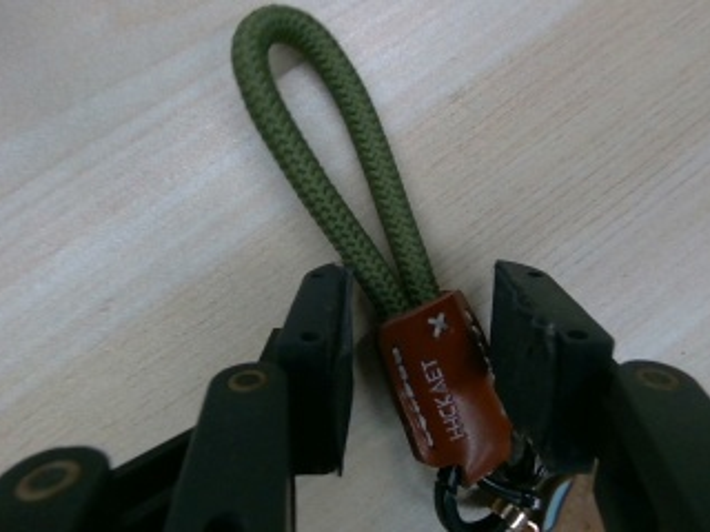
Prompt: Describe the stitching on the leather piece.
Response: Pale stitches run in a dashed line along the edge of the leather.

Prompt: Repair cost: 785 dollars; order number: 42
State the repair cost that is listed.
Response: The listed repair cost is 785 dollars.

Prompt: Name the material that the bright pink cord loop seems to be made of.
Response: The cord is green, not pink; it looks like braided fabric.

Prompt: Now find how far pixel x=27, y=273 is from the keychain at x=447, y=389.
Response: In the real scene, the keychain at x=447, y=389 and pixel x=27, y=273 are separated by 9.1 cm, point to point.

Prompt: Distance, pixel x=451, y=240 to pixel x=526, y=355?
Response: Between pixel x=451, y=240 and pixel x=526, y=355, the distance is 4.3 cm.

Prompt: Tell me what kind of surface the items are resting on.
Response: They are resting on a pale surface with a wood-grain look.

